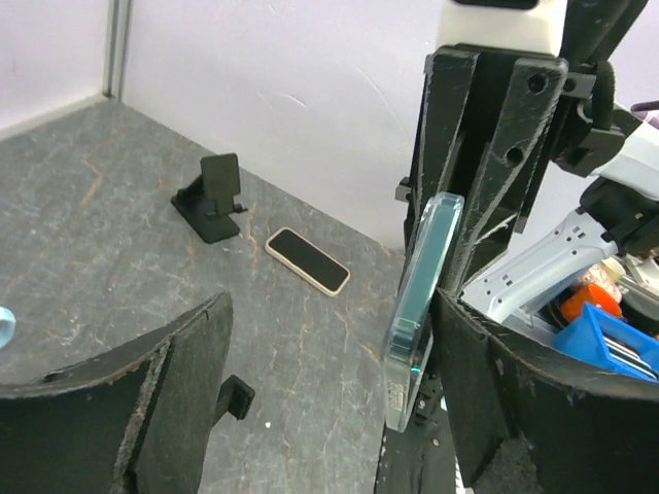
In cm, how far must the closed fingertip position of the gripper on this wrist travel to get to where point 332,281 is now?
55.4

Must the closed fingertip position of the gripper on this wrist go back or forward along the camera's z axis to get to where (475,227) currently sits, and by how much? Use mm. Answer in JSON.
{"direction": "forward", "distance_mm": 33}

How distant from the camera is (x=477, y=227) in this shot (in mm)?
184

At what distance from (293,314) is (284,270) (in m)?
0.09

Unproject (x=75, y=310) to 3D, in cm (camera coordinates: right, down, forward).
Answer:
(-31.4, 7.5, 48.3)

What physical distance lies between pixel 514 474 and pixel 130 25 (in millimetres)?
938

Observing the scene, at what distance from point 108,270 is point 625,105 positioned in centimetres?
84.1

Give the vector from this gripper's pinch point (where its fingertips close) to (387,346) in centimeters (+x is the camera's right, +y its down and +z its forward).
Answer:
(1.9, 1.4, -1.6)

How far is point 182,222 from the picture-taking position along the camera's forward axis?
65.8 centimetres

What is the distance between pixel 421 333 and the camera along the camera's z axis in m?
0.13

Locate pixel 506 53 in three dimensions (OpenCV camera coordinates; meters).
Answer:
(0.080, -0.091, 0.187)

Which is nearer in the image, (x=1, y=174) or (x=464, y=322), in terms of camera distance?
(x=464, y=322)

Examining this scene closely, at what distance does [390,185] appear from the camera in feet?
2.72

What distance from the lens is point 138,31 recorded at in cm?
76.9

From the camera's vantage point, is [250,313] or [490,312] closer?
[490,312]

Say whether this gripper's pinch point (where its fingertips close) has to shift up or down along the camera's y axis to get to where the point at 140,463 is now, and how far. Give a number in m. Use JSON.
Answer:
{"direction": "down", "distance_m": 0.023}

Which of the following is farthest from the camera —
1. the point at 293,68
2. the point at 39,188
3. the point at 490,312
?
the point at 293,68

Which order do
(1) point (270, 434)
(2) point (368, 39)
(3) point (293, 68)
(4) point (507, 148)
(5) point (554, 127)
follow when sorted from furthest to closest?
(3) point (293, 68), (2) point (368, 39), (1) point (270, 434), (5) point (554, 127), (4) point (507, 148)

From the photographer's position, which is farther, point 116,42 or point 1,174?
point 116,42

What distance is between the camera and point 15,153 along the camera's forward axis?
1.990 feet

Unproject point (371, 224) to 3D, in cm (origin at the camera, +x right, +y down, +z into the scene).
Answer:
(7.8, -5.1, 88.9)

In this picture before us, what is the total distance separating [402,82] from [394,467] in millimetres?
611

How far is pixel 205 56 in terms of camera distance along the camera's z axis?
0.77 metres

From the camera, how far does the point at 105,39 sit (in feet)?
2.51

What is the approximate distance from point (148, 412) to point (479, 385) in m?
0.07

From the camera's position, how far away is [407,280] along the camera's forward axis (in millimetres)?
137

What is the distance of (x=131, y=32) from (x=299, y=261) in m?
0.56
